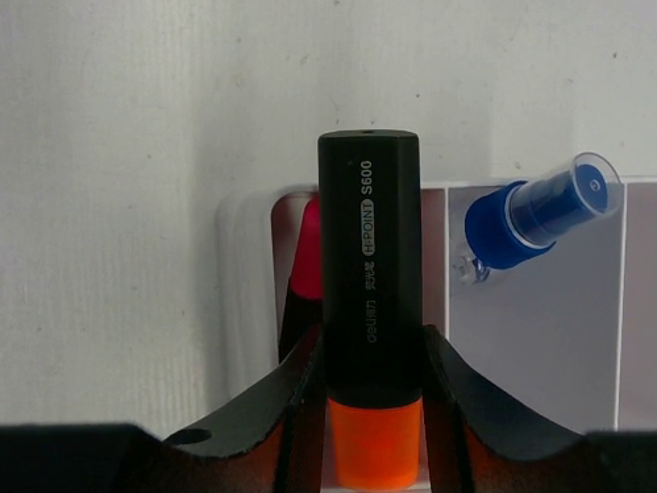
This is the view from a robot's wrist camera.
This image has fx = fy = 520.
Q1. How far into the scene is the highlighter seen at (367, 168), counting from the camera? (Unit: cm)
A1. 12.0 centimeters.

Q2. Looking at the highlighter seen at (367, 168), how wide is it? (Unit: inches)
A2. 0.9 inches.

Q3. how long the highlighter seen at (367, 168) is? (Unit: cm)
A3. 9.5 centimeters.

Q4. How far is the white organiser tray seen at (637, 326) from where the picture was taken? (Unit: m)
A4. 0.201 meters.

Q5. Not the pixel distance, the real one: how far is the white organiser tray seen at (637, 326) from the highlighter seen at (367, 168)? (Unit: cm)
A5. 13.9 centimeters.

